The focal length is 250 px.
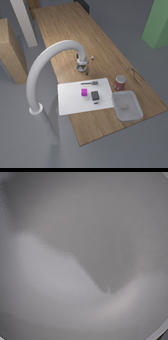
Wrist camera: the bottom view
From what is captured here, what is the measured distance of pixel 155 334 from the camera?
9.9 cm

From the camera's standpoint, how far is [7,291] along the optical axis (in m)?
0.107

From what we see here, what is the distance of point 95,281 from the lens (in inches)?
4.44

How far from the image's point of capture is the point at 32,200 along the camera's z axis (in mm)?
102

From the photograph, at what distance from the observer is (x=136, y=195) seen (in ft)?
0.326

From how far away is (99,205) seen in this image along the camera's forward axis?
0.344 feet
